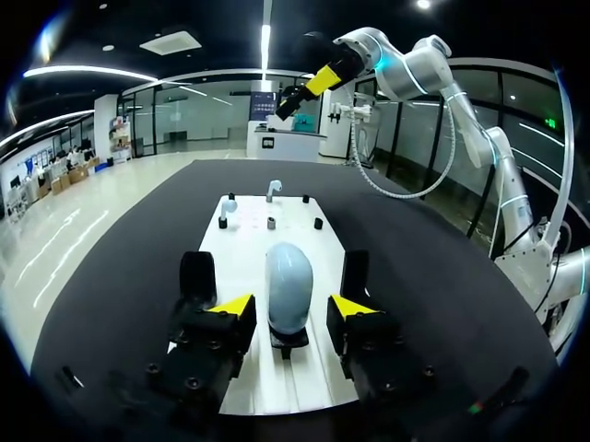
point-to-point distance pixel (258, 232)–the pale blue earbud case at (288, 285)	16.1 cm
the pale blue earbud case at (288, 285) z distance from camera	8.6 cm
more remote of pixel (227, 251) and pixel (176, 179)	pixel (176, 179)
